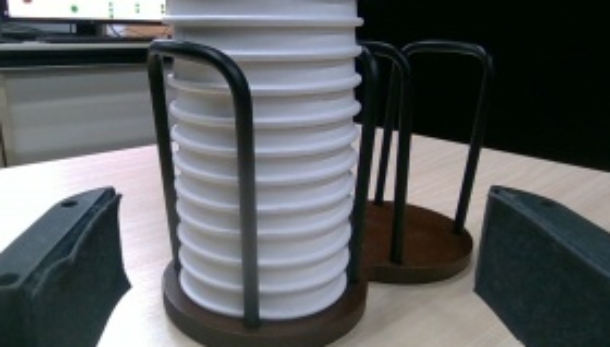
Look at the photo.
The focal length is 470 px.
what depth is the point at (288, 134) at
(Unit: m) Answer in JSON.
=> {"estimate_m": 0.19}
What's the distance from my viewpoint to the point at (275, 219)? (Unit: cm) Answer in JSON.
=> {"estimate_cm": 20}
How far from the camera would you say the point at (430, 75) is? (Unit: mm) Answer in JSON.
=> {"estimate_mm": 978}
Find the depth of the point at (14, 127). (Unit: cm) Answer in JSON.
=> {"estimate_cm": 130}
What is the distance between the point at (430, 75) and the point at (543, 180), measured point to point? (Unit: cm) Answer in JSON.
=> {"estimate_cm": 54}
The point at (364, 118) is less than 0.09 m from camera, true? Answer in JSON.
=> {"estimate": false}
